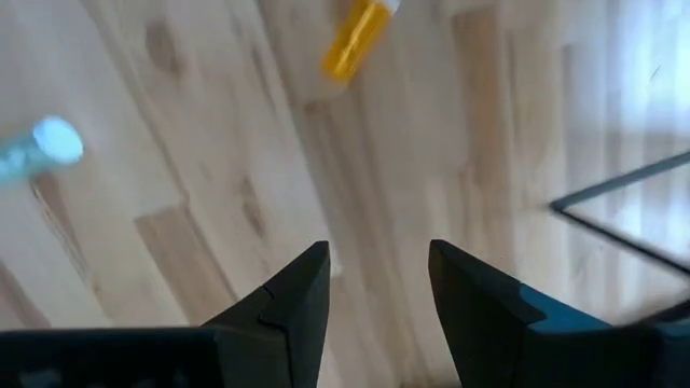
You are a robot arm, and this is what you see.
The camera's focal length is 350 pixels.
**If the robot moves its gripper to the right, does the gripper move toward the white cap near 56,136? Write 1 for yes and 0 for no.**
0

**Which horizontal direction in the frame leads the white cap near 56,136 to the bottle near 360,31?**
right

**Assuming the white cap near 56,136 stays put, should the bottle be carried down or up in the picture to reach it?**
down

